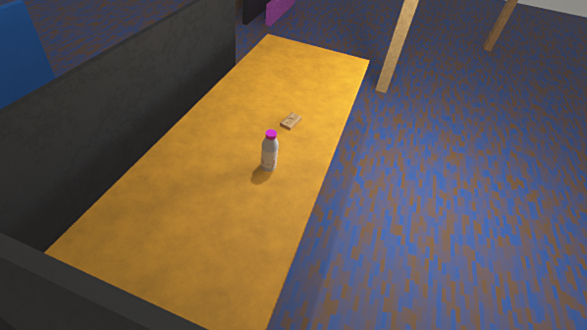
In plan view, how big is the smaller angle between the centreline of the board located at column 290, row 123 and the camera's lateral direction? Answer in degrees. 58
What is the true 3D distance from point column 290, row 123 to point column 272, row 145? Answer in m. 0.230
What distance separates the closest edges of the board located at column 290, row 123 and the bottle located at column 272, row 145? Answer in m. 0.154
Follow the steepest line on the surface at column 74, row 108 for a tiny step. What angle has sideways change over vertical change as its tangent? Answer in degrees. 0
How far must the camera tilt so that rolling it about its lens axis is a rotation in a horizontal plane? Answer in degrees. 44
